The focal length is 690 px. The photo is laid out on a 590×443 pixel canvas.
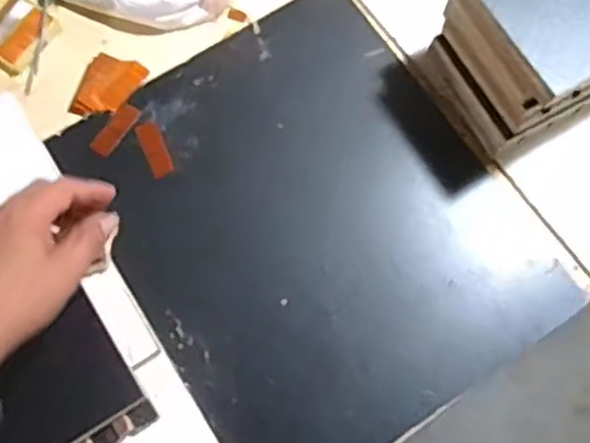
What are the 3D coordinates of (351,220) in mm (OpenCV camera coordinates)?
(49, -1, 597)

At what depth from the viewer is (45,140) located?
601 millimetres

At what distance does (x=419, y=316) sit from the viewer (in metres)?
0.574

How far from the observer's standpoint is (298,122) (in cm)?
61.9

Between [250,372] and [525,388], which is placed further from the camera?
[525,388]

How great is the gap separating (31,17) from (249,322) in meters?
0.350

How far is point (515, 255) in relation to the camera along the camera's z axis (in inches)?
23.15

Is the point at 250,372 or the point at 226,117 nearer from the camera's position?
the point at 250,372

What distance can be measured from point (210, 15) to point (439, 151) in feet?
0.807

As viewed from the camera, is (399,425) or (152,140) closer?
(399,425)

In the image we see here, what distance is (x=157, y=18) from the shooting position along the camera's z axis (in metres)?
0.629

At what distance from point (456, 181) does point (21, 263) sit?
1.221 ft

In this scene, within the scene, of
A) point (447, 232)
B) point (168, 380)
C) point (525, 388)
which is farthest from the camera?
point (525, 388)

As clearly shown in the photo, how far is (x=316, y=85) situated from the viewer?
2.055 ft

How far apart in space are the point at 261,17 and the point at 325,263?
0.242 metres

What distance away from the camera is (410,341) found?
571 mm

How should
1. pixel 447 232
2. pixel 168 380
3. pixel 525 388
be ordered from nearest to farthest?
pixel 168 380
pixel 447 232
pixel 525 388

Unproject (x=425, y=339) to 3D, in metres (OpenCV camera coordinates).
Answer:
(0.106, 0.097, 0.570)

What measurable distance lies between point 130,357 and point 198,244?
116 mm

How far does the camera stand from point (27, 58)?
62.2 cm

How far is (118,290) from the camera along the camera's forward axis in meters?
0.550

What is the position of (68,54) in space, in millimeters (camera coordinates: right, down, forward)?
(-210, -154, 631)

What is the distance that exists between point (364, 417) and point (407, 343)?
2.70 inches
